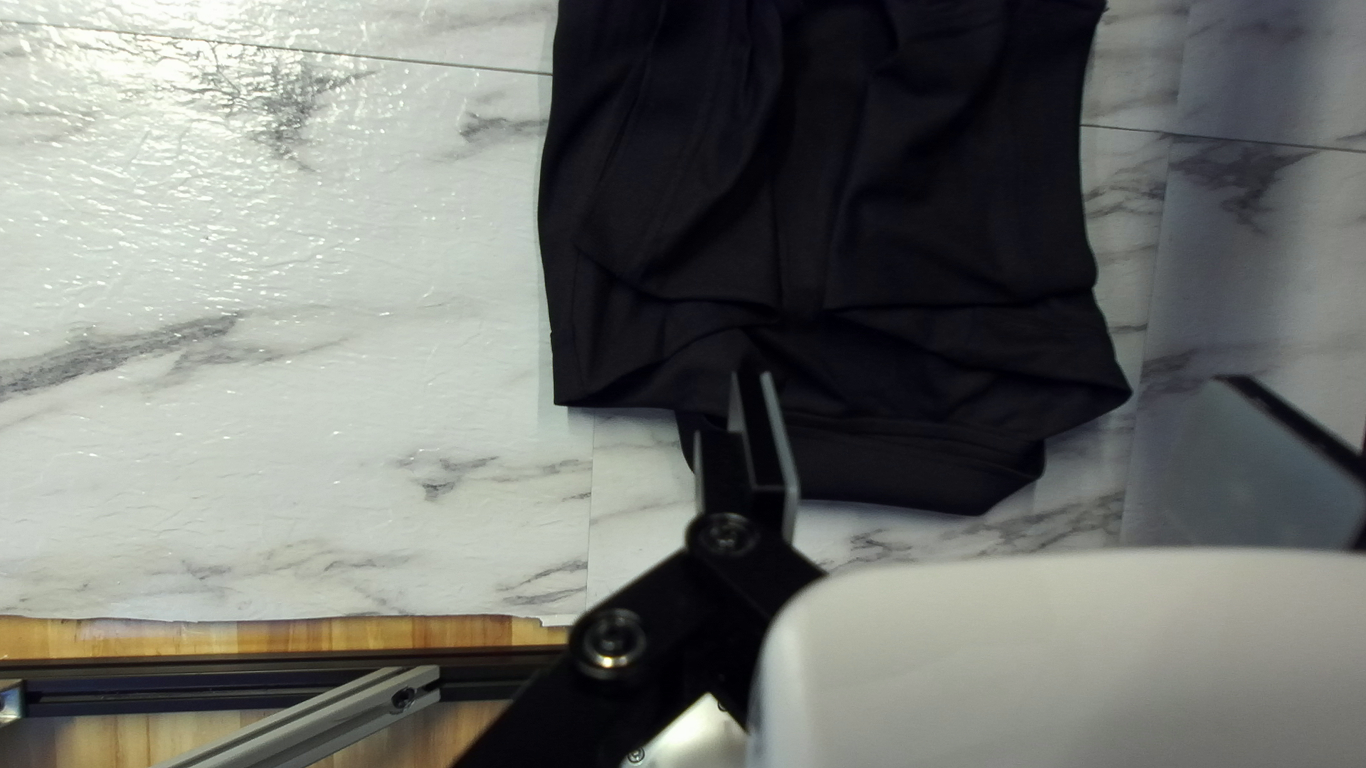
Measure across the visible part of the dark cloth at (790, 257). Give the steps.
Real span ≈ 27.8 cm
Edge pixels: (543, 257), (1093, 257)
Apparent span = 1093 - 543 = 550 px
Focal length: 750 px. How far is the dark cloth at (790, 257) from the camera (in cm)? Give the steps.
Distance from the camera = focal length · real span / apparent span = 750 · 27.8 / 550 = 37.9 cm
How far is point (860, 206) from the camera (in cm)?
36.9
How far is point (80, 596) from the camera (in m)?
0.36
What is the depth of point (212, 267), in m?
0.35
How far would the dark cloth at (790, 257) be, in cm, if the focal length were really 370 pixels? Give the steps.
Distance from the camera = focal length · real span / apparent span = 370 · 27.8 / 550 = 18.7 cm
